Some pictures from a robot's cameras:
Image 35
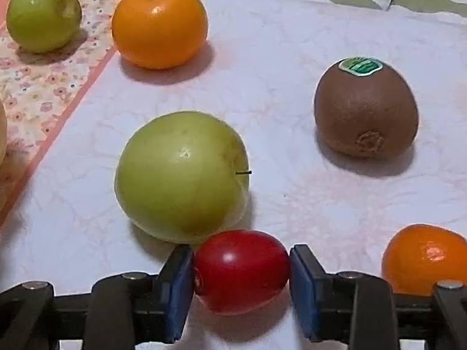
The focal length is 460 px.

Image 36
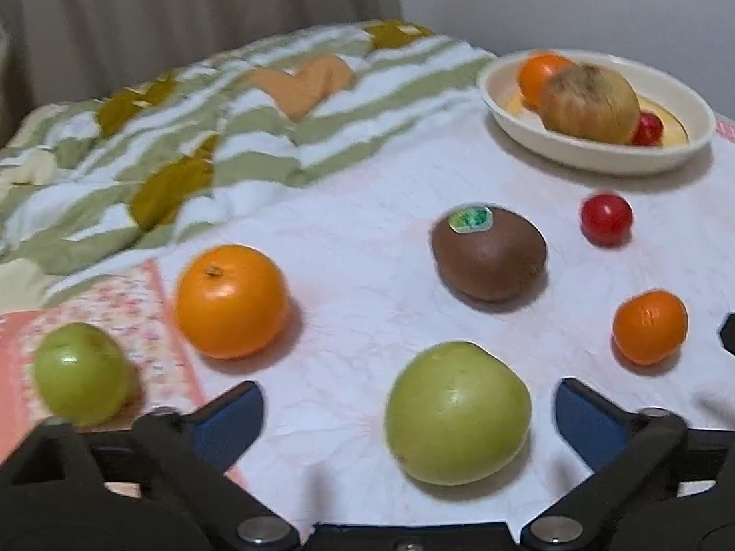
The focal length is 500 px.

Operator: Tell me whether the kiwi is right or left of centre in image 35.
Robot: Right.
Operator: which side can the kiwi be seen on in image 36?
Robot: Right.
